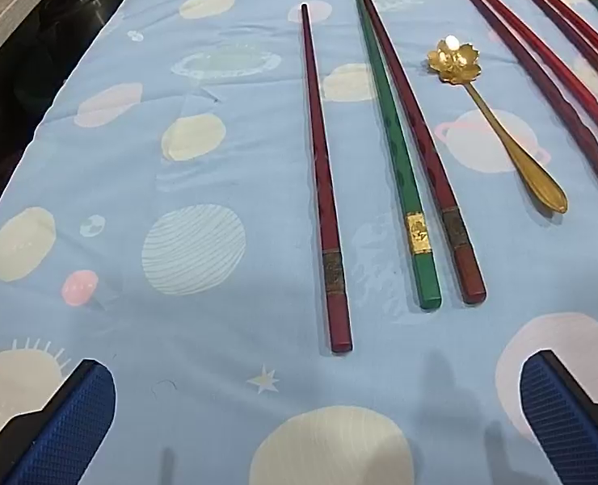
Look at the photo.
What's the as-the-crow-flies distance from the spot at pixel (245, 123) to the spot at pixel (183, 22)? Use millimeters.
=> ~142 millimeters
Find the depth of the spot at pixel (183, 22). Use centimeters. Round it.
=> Approximately 33 centimeters.
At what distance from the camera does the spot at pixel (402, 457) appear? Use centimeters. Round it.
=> It's 14 centimeters away.
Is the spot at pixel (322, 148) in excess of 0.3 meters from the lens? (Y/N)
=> N
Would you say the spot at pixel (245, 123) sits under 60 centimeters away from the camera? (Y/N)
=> Y
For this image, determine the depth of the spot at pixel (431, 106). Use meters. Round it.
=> Roughly 0.23 meters from the viewpoint.
